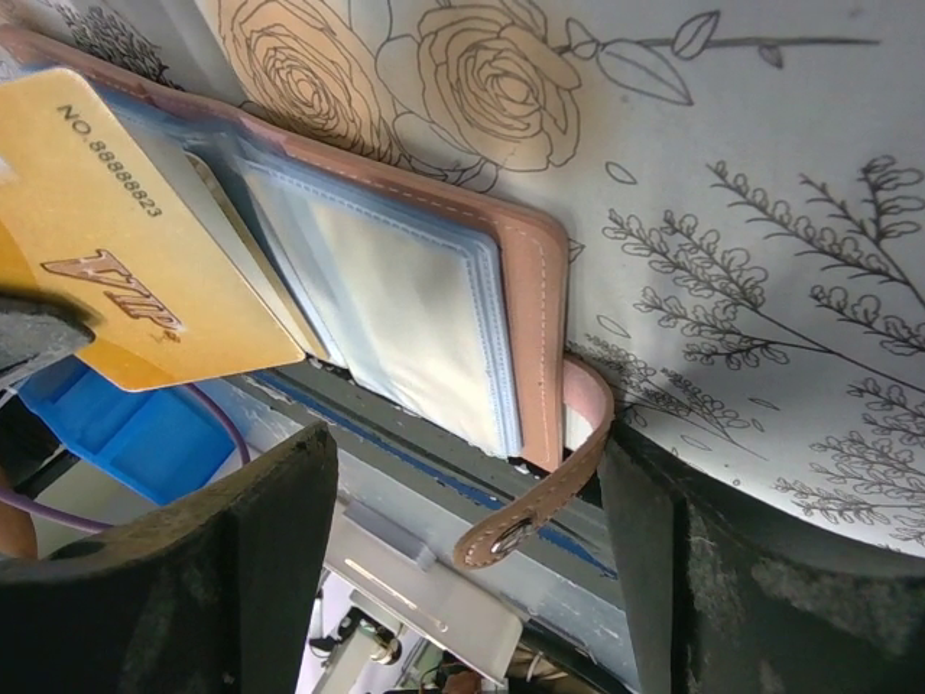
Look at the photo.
<question>For alignment with the yellow-orange plastic credit card at (68, 217), what lateral step should the arm take?</question>
<answer>Left 77mm</answer>
<question>30mm forward along the gripper axis — would that still leave it short of the yellow-orange plastic credit card at (68, 217)? Reply YES or NO.</question>
<answer>NO</answer>
